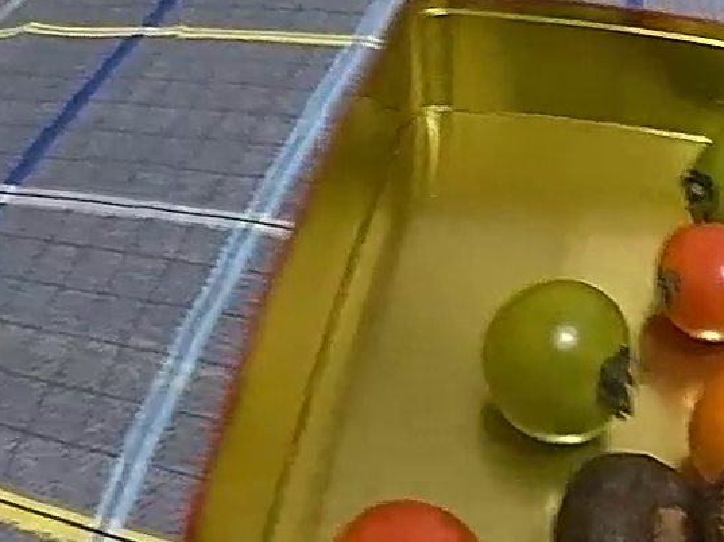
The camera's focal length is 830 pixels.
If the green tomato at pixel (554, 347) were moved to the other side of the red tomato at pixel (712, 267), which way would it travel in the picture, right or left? right
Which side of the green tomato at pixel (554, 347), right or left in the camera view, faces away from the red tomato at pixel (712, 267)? left
